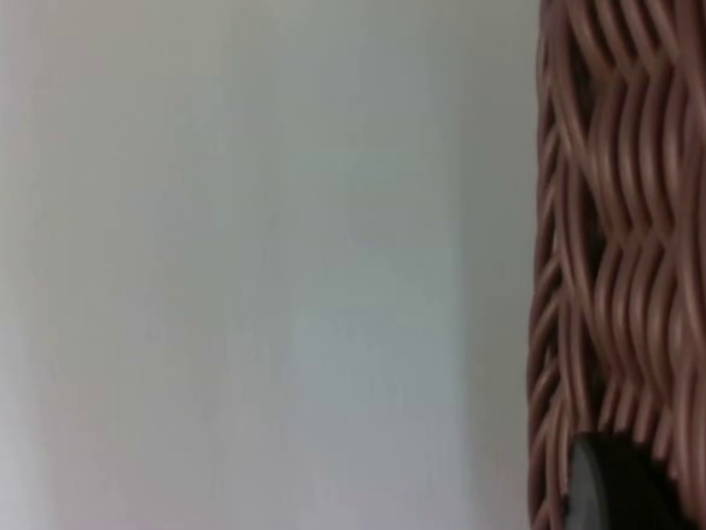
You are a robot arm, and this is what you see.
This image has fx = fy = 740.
[request] Measure the straight-line distance from the surface at (373,149) to the surface at (298,6).
[reply] roughly 0.054 meters
[request] Distance of the surface at (298,6) from camera < 0.4 meters?
[reply] yep
[request] So is the surface at (219,23) further from the camera than 0.11 meters, would you say?
[reply] yep
[request] What distance is the surface at (359,71) from the camera at?
[reply] roughly 0.262 meters
[request] What distance separates the surface at (373,149) from the camera?
[reply] roughly 0.265 meters
